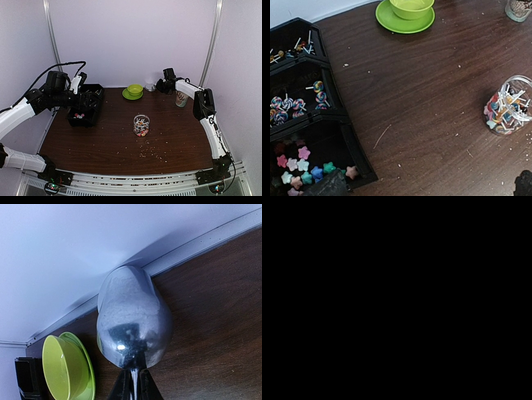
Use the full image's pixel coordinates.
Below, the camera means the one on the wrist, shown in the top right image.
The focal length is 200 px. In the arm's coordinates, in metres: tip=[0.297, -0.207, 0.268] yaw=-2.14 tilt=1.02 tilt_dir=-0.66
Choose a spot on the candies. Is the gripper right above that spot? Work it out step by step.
Candies: pixel (301, 166)
Going straight down, the gripper lands at: (408, 194)
Offset right in the image ≈ -0.190 m
Offset up in the image ≈ 0.024 m
Image right, in the arm's axes = (cos(yaw), sin(yaw)) = (cos(-2.14), sin(-2.14)) = (-0.539, -0.842)
Image up, in the arm's axes = (-sin(yaw), cos(yaw)) = (0.842, -0.539)
Move = offset right * image right + offset up * image up = -0.190 * (-0.539, -0.842) + 0.024 * (0.842, -0.539) = (0.123, 0.147) m
Target = tip + move = (0.297, -0.207) + (0.123, 0.147) = (0.420, -0.060) m
Distance to move = sqrt(0.123^2 + 0.147^2) = 0.192 m
Lined up (within 0.02 m)? 0.192 >= 0.02, so no
